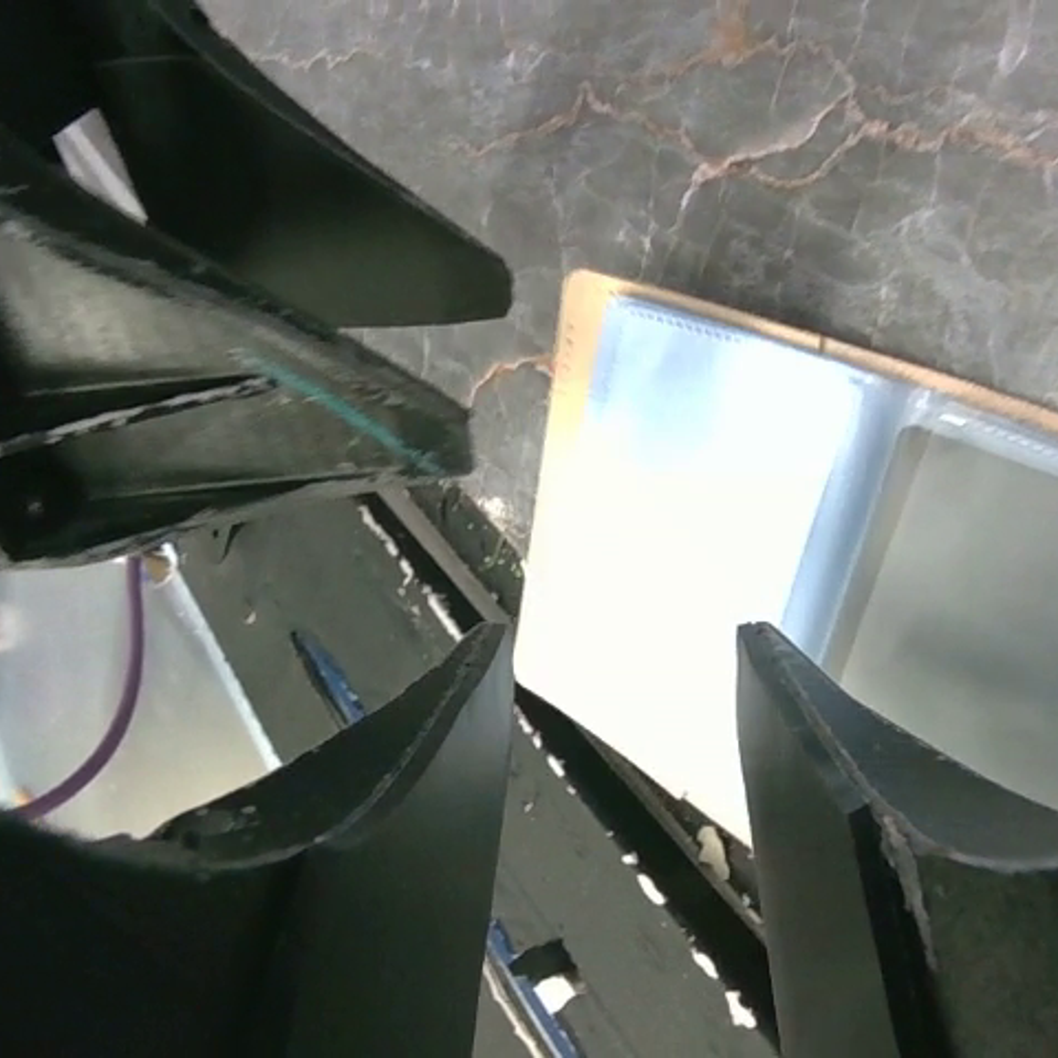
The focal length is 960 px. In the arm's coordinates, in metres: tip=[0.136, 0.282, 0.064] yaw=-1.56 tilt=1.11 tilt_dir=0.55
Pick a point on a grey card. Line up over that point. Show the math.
Grey card: at (1050, 622)
Going straight down, the gripper lands at: (809, 619)
Offset right in the image ≈ 0.045 m
Offset up in the image ≈ 0.003 m
Image right, in the arm's axes = (cos(yaw), sin(yaw)) = (cos(-1.56), sin(-1.56)) = (0.011, -1.000)
Image up, in the arm's axes = (-sin(yaw), cos(yaw)) = (1.000, 0.011)
Move = offset right * image right + offset up * image up = 0.045 * (0.011, -1.000) + 0.003 * (1.000, 0.011) = (0.003, -0.045) m
New position = tip + move = (0.136, 0.282) + (0.003, -0.045) = (0.139, 0.237) m
Distance to move = sqrt(0.003^2 + (-0.045)^2) = 0.045 m
Already lined up (within 0.02 m)? 0.045 >= 0.02, so no
